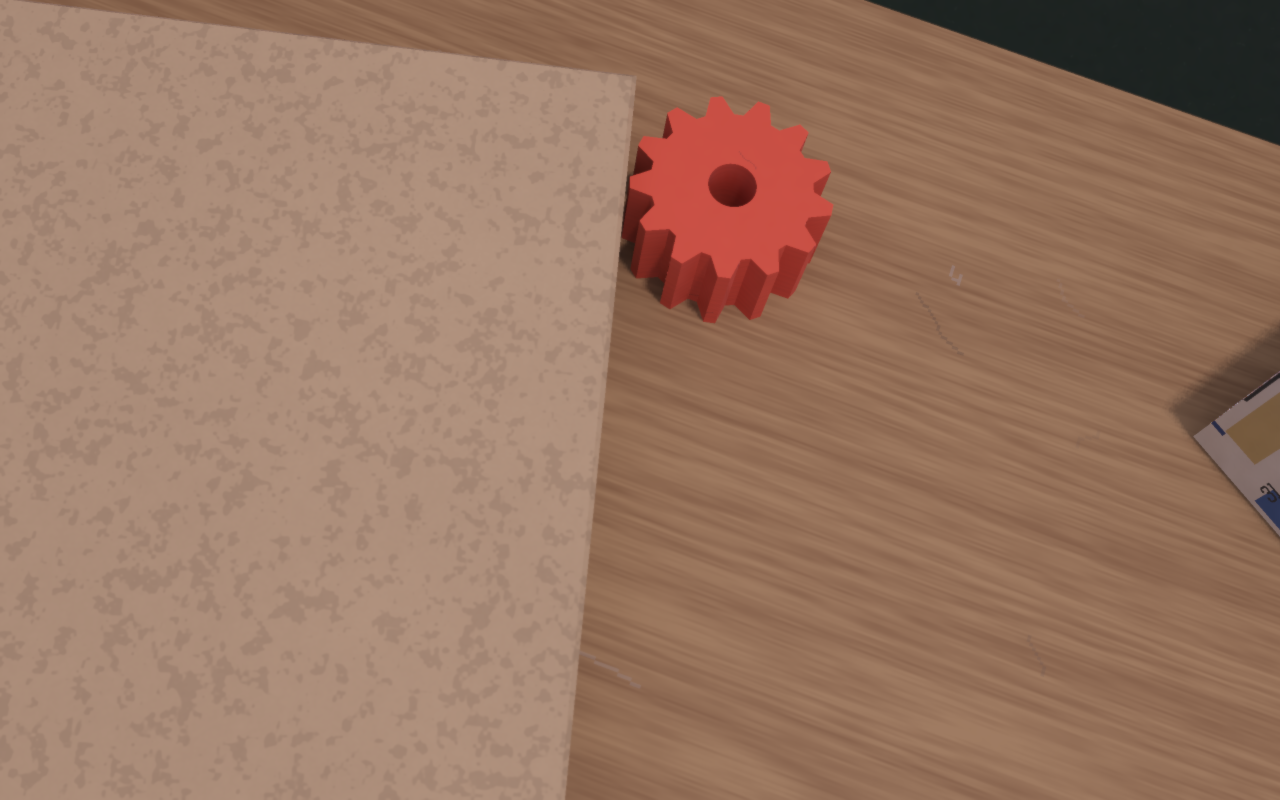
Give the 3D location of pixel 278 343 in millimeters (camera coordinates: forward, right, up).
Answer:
(220, -55, 9)

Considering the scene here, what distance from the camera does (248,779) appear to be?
0.20m

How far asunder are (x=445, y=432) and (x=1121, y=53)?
0.54 meters

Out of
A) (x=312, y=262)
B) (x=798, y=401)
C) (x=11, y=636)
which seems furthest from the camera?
(x=798, y=401)

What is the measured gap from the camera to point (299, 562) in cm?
20.8

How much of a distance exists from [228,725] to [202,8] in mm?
138

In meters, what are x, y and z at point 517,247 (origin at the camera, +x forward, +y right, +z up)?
(0.229, -0.019, 0.024)

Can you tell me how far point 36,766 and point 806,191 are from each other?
0.15 meters

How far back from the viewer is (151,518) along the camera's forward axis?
0.685 feet

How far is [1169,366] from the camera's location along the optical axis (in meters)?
0.26

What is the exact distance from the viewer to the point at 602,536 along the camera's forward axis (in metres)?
0.24

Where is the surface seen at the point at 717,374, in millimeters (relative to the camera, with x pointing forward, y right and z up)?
(251, 13, 4)

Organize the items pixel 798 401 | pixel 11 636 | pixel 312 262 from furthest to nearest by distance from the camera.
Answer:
1. pixel 798 401
2. pixel 312 262
3. pixel 11 636

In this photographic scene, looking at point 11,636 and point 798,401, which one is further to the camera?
point 798,401

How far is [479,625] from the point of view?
0.21m

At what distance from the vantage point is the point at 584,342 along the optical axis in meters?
0.23

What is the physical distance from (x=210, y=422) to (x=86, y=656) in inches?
1.48

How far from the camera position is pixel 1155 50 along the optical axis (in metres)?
0.66

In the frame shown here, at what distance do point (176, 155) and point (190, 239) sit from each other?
15 mm

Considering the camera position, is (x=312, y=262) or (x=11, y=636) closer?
(x=11, y=636)

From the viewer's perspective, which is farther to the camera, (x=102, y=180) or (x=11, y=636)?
(x=102, y=180)

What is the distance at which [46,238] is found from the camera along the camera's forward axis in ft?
0.73

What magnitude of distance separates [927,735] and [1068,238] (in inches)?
3.80
